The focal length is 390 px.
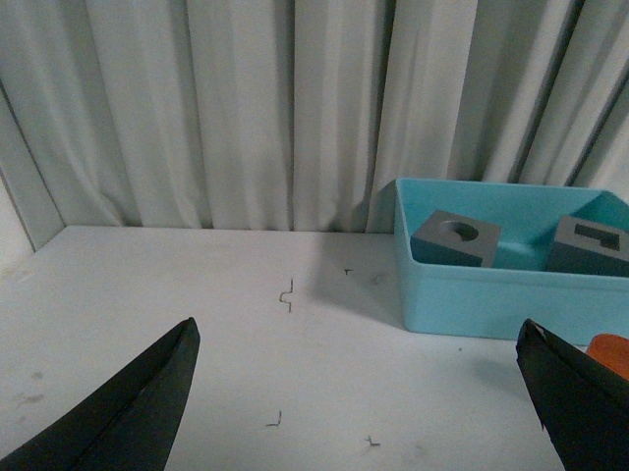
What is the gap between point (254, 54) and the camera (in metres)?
0.502

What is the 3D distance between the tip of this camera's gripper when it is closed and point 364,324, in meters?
0.386

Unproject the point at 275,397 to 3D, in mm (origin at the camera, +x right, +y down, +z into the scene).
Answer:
(-38, 155, 388)

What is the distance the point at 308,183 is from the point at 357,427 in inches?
14.13

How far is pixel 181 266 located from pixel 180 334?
506 millimetres

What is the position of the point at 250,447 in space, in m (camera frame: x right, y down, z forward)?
(-0.057, 0.182, 0.343)

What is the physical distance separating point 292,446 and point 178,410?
0.293m

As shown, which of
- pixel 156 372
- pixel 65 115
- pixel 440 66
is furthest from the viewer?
pixel 65 115

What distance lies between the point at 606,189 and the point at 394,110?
1.105 feet

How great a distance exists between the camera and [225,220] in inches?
25.48

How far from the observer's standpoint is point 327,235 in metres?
0.650

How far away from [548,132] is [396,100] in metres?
0.230

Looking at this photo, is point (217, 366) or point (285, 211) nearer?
point (217, 366)

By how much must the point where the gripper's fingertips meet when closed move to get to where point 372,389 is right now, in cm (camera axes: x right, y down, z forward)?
(5.1, 12.9, 29.6)

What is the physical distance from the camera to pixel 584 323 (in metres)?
0.425

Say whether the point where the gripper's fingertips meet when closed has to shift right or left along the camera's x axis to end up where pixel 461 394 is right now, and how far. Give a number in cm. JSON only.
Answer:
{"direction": "right", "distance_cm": 13.9}

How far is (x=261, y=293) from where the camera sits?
1.713 feet

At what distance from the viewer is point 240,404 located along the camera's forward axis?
14.99 inches

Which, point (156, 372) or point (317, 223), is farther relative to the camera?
point (317, 223)

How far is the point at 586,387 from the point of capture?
7.7 centimetres

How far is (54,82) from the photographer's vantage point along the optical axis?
1.715 feet

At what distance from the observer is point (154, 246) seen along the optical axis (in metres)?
0.614

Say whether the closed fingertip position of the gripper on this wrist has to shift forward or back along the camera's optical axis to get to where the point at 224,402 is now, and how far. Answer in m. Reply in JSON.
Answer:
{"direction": "forward", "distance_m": 0.280}

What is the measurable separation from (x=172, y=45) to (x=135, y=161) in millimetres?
177

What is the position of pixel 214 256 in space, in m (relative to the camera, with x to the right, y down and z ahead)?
(-0.150, 0.023, 0.593)

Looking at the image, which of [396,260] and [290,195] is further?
[290,195]

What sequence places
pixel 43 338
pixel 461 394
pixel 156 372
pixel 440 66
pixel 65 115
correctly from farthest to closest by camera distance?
pixel 65 115, pixel 440 66, pixel 43 338, pixel 461 394, pixel 156 372
